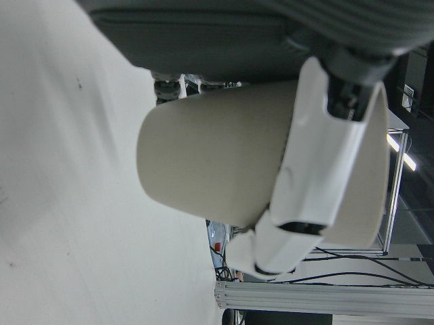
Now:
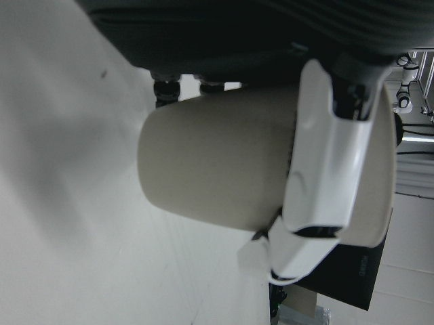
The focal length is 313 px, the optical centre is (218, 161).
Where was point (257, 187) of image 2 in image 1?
moved
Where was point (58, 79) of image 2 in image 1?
out of view
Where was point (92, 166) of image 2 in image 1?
out of view
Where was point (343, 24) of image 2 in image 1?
on the gripper
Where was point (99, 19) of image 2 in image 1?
on the gripper
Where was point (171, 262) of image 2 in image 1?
out of view
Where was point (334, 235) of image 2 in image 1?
on the gripper
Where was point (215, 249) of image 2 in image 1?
out of view
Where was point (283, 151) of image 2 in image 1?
moved
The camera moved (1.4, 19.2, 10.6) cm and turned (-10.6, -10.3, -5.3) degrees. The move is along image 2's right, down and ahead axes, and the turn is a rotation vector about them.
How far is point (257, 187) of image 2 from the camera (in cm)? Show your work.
In image 1: it moved, so can't triangulate
Depth by eye: about 10.7 cm
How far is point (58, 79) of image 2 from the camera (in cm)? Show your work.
In image 1: out of view, so can't triangulate
Depth by eye: about 18.4 cm
